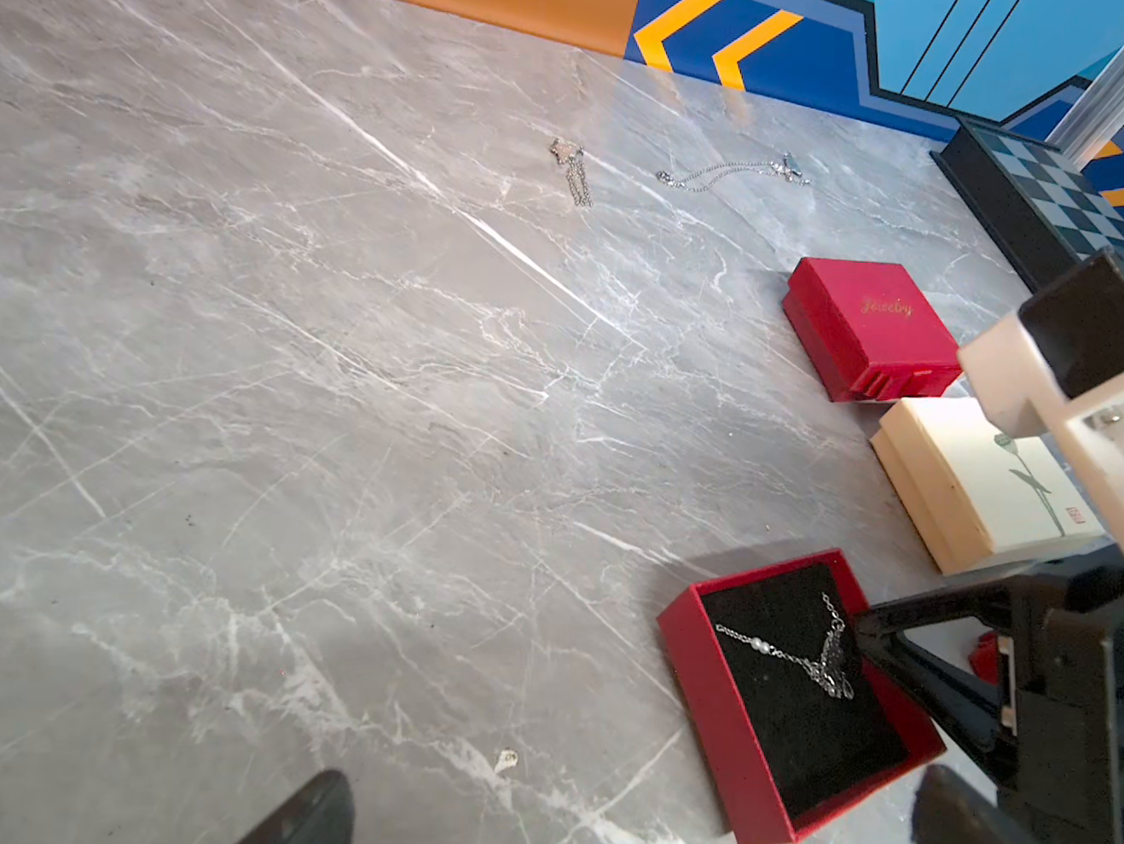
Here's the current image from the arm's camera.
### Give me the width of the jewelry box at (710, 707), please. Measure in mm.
Approximately 75 mm

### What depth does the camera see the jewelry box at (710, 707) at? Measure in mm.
Approximately 208 mm

